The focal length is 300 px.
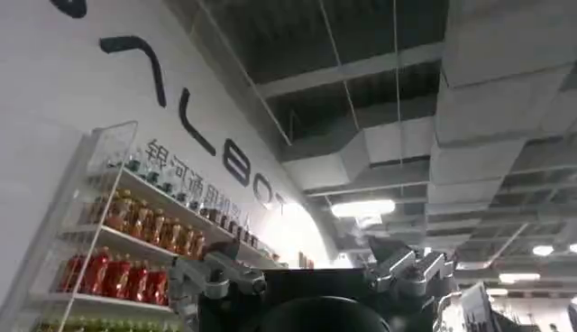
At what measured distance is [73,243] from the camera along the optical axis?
4.004 ft

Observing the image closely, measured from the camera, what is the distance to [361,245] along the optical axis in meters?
5.83

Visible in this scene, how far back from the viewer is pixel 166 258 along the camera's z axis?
1.56 meters

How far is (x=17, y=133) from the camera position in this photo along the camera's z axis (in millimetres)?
1165

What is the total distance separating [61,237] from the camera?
1.20m

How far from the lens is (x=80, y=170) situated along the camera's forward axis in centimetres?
130.5

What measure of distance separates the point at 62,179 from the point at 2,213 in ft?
0.79

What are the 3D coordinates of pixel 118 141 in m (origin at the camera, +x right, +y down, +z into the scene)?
(-0.852, -0.144, 1.444)

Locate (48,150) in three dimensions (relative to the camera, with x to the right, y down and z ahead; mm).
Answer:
(-1049, -87, 1256)

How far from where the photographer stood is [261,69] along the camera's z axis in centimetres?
306.7

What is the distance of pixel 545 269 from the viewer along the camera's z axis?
5842mm

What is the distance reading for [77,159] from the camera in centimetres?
134.1

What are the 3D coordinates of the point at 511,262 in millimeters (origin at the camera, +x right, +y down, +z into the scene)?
(4568, 1893, 5998)
